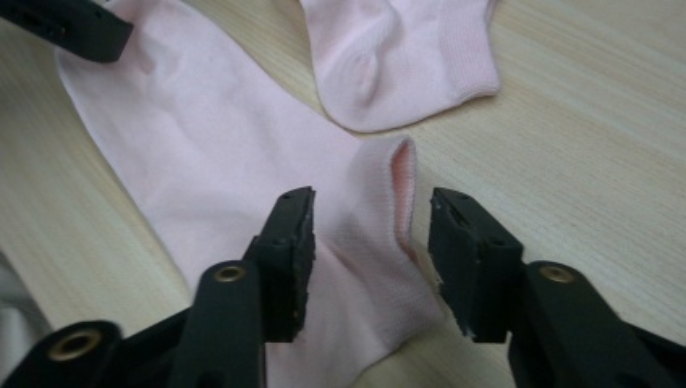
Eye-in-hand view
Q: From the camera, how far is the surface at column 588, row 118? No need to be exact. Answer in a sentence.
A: In this image, the depth of the surface at column 588, row 118 is roughly 13 cm.
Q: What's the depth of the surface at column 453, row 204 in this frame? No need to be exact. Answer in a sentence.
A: In camera coordinates, the surface at column 453, row 204 has a depth of 8 cm.
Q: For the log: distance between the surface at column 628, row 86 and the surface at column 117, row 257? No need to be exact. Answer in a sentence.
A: Measured in 3D, the distance from the surface at column 628, row 86 to the surface at column 117, row 257 is 21 cm.
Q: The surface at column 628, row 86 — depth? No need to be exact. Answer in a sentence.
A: In camera coordinates, the surface at column 628, row 86 has a depth of 13 cm.
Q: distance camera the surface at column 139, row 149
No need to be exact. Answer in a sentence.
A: Along the camera's viewing axis, the surface at column 139, row 149 is 15 cm out.
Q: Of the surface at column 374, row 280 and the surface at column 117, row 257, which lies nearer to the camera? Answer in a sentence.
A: From the camera's viewpoint, the closer of the surface at column 374, row 280 and the surface at column 117, row 257 is the surface at column 374, row 280.
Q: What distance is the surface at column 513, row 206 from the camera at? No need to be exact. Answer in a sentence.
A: Looking through the camera, the surface at column 513, row 206 is about 12 cm away.
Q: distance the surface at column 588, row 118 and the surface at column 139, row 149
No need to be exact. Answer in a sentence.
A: The surface at column 588, row 118 and the surface at column 139, row 149 are 18 cm apart.
